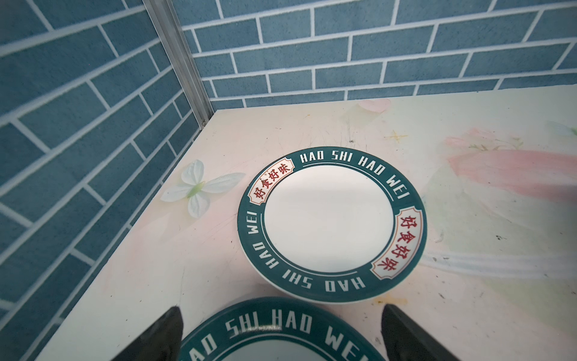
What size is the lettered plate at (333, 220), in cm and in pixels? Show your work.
Real span ≈ 17.5 cm
Edges: (237, 225), (425, 225)
Apparent span = 425 - 237 = 188 px
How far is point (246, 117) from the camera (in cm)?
39.4
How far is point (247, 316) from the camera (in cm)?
15.6
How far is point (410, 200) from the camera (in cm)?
19.8
